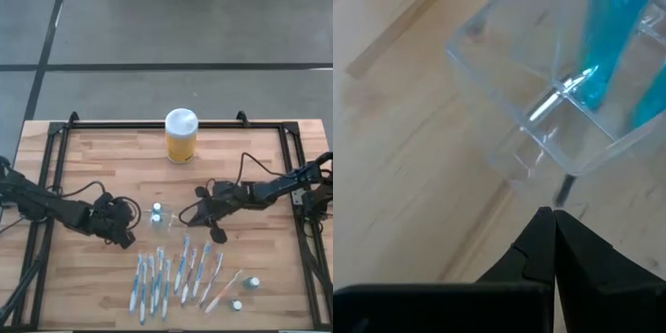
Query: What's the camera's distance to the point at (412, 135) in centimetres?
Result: 21.4 cm
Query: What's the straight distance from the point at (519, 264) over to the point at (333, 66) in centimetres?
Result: 23.7 cm
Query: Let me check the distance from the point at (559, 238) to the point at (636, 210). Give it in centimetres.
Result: 11.9 cm
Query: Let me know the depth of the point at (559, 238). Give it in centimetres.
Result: 8.5 cm
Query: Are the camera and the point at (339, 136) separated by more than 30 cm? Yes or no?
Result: no
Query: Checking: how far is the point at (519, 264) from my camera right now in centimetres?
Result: 6.5 cm
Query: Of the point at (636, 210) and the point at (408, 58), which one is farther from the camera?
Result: the point at (408, 58)
